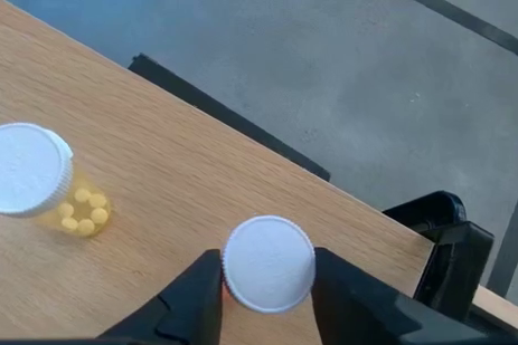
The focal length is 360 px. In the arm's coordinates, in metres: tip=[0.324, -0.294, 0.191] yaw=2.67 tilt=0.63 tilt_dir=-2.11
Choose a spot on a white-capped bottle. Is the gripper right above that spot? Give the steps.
White-capped bottle: at (266, 264)
Going straight down, the gripper lands at: (271, 263)
Error right in the picture ≈ -0.003 m
Error up in the picture ≈ -0.001 m
Picture right, in the arm's axes = (cos(yaw), sin(yaw)) = (cos(2.67), sin(2.67)) = (-0.891, 0.454)
Picture up, in the arm's axes = (-sin(yaw), cos(yaw)) = (-0.454, -0.891)
Move = error right × picture right + error up × picture up = -0.003 × (-0.891, 0.454) + (-0.001) × (-0.454, -0.891) = (0.003, 0.000) m
Target = tip + move = (0.324, -0.294) + (0.003, 0.000) = (0.327, -0.294) m
Length of the move = √(0.003² + 0.000²) = 0.003 m
Lined up (within 0.02 m)? 0.003 < 0.02, so yes
